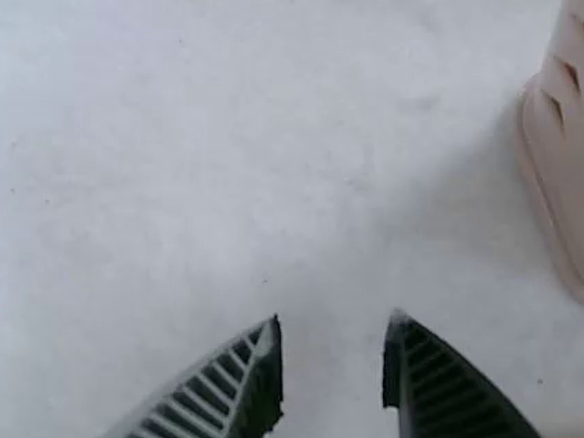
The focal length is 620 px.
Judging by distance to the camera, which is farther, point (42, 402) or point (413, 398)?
point (42, 402)

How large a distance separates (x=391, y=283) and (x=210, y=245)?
0.055m

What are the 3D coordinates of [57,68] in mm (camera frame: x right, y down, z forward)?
(-77, -50, 207)

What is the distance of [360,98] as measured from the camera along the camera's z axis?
0.626 feet

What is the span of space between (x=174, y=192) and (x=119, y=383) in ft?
0.190

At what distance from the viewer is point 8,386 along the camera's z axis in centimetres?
18.7

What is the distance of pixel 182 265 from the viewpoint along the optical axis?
0.187 meters

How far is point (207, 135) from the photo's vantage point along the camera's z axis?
0.638 ft

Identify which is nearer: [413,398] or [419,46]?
[413,398]

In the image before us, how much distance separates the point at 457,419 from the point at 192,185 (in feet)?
0.395

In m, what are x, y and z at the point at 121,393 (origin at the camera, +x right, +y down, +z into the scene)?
(-0.049, 0.050, 0.182)

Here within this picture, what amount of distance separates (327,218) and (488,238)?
46 millimetres

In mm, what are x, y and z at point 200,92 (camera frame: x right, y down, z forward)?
(-29, -40, 198)

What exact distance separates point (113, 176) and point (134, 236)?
20 millimetres

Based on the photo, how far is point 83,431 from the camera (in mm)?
182

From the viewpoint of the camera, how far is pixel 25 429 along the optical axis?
0.184 m

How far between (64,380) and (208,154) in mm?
79

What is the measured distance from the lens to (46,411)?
184 mm

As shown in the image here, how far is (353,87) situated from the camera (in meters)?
0.192

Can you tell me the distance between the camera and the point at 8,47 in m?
0.212
